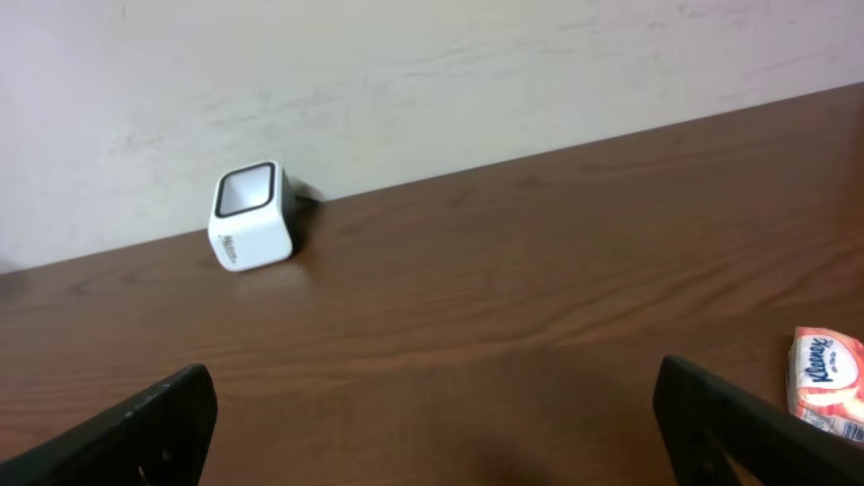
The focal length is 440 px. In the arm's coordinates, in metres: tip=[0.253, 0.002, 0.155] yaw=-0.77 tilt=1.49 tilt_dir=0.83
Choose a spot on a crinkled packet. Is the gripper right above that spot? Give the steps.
Crinkled packet: pixel (826, 355)
Going straight down, the gripper lands: below the image
Gap right in the image: about 0.178 m
Gap up in the image: about 0.105 m
Image right, in the arm's axes = (cos(yaw), sin(yaw)) = (cos(-0.77), sin(-0.77)) = (0.718, -0.696)
Image up, in the arm's axes = (-sin(yaw), cos(yaw)) = (0.696, 0.718)
Move = gap right * image right + gap up * image up = 0.178 * (0.718, -0.696) + 0.105 * (0.696, 0.718) = (0.201, -0.048) m
Goal = tip + move = (0.253, 0.002) + (0.201, -0.048) = (0.454, -0.046) m
Length of the move = sqrt(0.201^2 + (-0.048)^2) = 0.207 m
Lined up (within 0.02 m)? 0.207 >= 0.02, so no
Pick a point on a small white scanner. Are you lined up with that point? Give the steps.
Small white scanner: pixel (250, 224)
Going straight down, the gripper lands: below the image
Gap right in the image: about -0.226 m
Gap up in the image: about 0.356 m
Image right, in the arm's axes = (cos(yaw), sin(yaw)) = (cos(-0.77), sin(-0.77)) = (0.718, -0.696)
Image up, in the arm's axes = (-sin(yaw), cos(yaw)) = (0.696, 0.718)
Move = gap right * image right + gap up * image up = -0.226 * (0.718, -0.696) + 0.356 * (0.696, 0.718) = (0.086, 0.413) m
Goal = tip + move = (0.253, 0.002) + (0.086, 0.413) = (0.339, 0.415) m
Length of the move = sqrt(0.086^2 + 0.413^2) = 0.422 m
Lined up (within 0.02 m)? 0.422 >= 0.02, so no
